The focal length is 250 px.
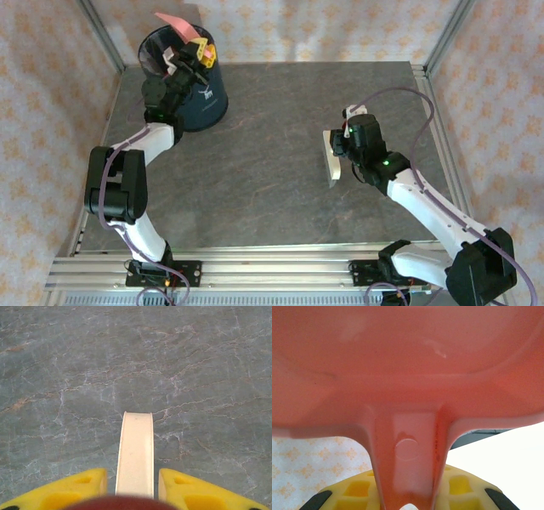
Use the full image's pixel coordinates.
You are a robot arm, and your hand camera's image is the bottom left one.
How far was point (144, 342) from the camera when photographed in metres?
0.341

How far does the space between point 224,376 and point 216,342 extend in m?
0.052

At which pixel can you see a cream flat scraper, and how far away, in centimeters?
(136, 447), 18.2 centimeters

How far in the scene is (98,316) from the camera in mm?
372

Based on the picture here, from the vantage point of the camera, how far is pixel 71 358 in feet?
1.139

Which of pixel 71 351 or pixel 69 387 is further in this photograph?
pixel 71 351

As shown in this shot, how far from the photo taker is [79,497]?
75 millimetres

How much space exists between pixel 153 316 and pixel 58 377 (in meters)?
0.164

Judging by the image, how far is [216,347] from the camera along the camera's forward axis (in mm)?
322

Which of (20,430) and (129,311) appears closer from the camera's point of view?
(20,430)

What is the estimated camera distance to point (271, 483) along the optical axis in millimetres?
252

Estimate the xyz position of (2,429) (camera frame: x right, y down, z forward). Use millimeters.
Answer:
(-171, 27, 317)

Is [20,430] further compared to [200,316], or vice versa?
[200,316]

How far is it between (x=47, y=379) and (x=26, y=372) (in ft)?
0.119

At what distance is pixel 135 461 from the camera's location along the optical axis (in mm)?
176

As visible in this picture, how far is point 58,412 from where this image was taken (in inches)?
12.42

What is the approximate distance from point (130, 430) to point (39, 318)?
0.985 feet

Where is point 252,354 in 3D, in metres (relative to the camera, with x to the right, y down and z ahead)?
(0.149, -0.069, 0.311)
